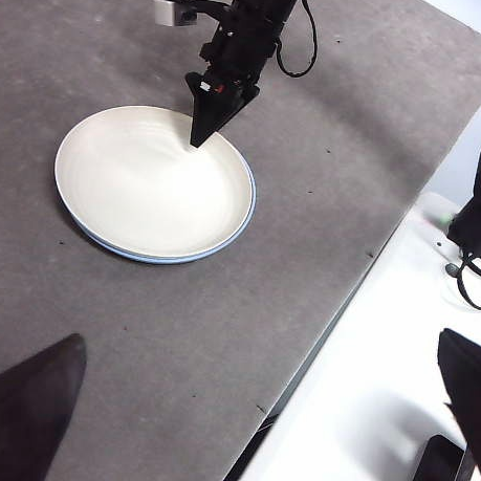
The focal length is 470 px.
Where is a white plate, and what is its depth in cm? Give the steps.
Position in the image: (156, 198)
Edges: (66, 136), (238, 234)
Span in pixels = √((238 − 66)² + (234 − 136)²) = 198 px
Real span ≈ 21.4 cm
Distance from the camera = focal length × real span ÷ span in pixels = 470 × 21.4 ÷ 198 = 50.8 cm
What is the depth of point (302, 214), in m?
0.567
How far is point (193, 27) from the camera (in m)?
0.731
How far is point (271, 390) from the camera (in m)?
0.436
